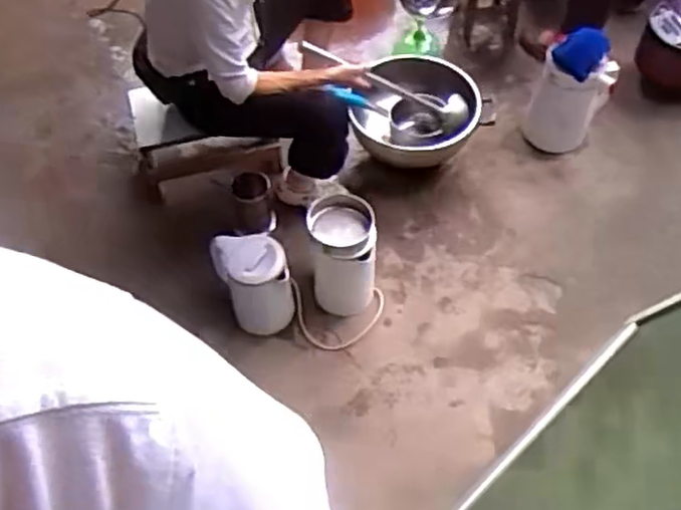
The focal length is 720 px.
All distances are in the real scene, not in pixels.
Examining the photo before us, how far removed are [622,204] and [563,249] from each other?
10.43 inches

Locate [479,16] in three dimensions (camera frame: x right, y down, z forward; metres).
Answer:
(0.472, -0.810, 2.430)

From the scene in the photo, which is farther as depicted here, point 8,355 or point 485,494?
point 485,494

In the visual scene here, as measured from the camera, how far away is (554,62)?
77.50 inches

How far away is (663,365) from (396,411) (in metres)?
0.708

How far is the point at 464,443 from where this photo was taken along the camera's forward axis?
160.3cm

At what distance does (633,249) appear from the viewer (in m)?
1.877

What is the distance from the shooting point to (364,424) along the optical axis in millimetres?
1649

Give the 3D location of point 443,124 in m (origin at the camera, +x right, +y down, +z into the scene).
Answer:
(0.287, -0.363, 1.998)

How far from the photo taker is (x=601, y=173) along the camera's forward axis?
2.122 m

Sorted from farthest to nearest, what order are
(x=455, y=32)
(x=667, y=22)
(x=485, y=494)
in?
1. (x=455, y=32)
2. (x=667, y=22)
3. (x=485, y=494)

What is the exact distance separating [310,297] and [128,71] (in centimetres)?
110.1

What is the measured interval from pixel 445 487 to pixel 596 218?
88.9cm

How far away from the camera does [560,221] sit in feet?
6.455

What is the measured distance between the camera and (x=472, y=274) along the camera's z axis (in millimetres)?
1884

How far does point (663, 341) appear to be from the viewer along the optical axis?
1840 mm

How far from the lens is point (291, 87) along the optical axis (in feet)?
5.547

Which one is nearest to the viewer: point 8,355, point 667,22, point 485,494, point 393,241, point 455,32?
point 8,355

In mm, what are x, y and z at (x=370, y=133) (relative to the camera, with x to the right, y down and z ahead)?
(82, -339, 1985)

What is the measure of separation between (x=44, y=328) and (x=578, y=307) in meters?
1.796

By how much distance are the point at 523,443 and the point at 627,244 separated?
634 millimetres

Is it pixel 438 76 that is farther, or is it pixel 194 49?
pixel 438 76

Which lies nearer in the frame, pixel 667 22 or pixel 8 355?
pixel 8 355
